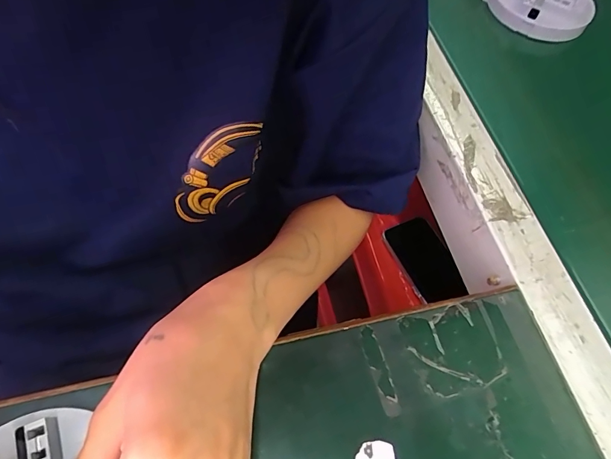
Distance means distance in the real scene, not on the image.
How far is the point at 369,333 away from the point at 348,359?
2.0 centimetres

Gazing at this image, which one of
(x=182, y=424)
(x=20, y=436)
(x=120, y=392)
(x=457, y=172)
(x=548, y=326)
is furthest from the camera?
(x=457, y=172)

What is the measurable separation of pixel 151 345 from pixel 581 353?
0.807 feet

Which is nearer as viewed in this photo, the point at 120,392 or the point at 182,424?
the point at 182,424

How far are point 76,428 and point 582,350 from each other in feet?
0.94

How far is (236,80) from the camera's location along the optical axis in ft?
0.68

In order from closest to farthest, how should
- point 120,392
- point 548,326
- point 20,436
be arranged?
point 120,392
point 20,436
point 548,326

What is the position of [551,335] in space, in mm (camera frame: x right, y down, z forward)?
(151, 65, 233)

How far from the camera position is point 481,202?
0.924ft

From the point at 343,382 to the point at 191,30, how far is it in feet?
0.66

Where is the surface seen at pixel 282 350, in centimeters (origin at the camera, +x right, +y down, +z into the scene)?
(-1.3, 7.1, 22.4)

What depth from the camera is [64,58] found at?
7.00 inches

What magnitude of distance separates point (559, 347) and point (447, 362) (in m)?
0.07

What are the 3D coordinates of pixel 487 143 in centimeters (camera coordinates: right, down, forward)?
(14.5, -6.8, 30.9)

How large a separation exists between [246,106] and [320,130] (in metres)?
0.06

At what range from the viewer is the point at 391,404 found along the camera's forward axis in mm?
213

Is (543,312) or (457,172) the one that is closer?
(543,312)

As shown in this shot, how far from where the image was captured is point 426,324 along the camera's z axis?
235mm

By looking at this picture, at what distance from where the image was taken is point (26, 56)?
172mm

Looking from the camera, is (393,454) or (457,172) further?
(457,172)

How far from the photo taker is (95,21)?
0.17 meters

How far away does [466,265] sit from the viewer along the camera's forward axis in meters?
0.30

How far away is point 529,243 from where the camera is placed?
0.27 metres
